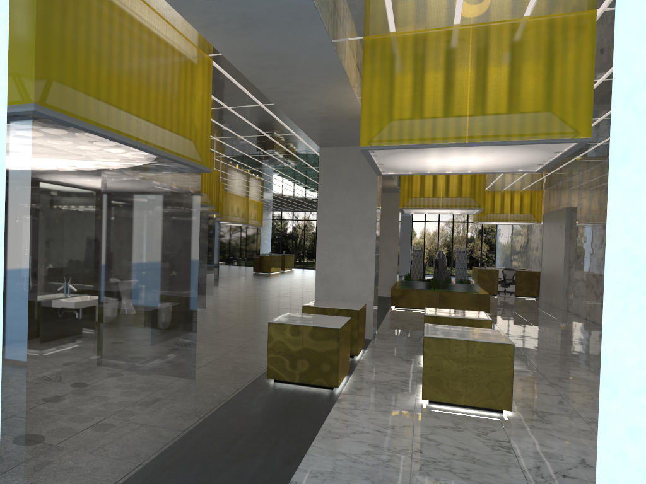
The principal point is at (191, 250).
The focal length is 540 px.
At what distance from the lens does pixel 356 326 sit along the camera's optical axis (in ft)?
39.7

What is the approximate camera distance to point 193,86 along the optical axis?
9156 millimetres

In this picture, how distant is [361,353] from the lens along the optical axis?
12886 millimetres

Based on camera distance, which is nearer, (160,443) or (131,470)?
(131,470)

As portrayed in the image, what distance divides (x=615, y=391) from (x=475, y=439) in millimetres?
8037

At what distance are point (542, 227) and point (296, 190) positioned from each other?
13.3 meters

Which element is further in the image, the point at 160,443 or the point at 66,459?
the point at 160,443

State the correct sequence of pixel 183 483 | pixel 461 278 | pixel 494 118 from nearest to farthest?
pixel 183 483 < pixel 494 118 < pixel 461 278

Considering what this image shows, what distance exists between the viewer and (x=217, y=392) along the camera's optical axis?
9.21 meters

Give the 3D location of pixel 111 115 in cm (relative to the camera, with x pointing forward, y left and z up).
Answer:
(685, 101, 171)

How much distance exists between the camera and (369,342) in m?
14.4

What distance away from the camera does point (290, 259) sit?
51699mm

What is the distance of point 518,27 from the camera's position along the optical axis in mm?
7733

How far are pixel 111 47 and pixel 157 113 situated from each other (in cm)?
139

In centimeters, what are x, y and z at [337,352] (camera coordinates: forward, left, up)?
(936, -251, -178)

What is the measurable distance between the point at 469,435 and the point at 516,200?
26816 mm

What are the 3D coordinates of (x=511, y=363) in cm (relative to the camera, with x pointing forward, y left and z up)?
(830, -493, -175)

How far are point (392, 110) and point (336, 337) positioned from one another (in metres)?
3.87

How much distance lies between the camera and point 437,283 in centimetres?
2205

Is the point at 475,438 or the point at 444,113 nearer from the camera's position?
the point at 475,438

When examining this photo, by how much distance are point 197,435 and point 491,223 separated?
30.7m

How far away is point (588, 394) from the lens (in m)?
9.85

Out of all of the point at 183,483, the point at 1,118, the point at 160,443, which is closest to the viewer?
the point at 1,118
